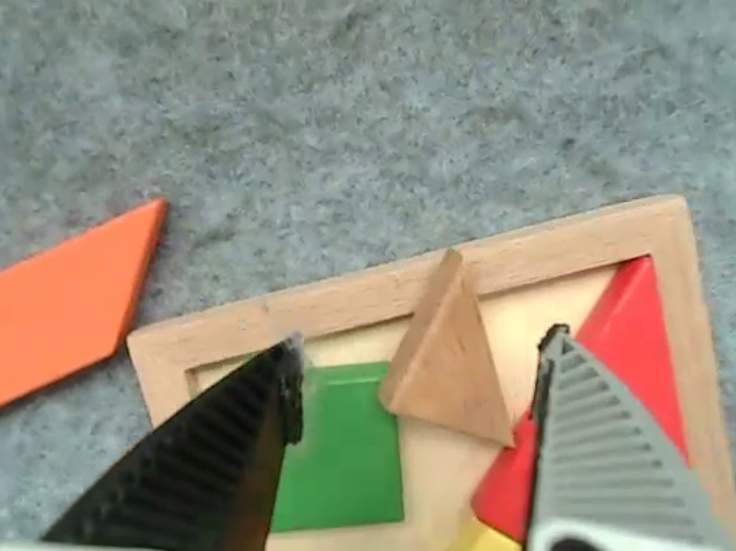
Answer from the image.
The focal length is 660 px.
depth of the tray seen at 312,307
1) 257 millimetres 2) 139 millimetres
2)
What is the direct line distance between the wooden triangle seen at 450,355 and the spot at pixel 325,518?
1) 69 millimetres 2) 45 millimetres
2)
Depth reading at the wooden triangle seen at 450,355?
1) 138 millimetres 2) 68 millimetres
1)
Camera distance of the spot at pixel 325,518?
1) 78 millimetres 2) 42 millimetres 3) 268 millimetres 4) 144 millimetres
4)
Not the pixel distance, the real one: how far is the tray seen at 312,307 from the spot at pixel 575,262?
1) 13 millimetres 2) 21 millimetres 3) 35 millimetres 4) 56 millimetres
4)
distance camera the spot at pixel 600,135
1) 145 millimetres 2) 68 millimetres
1)
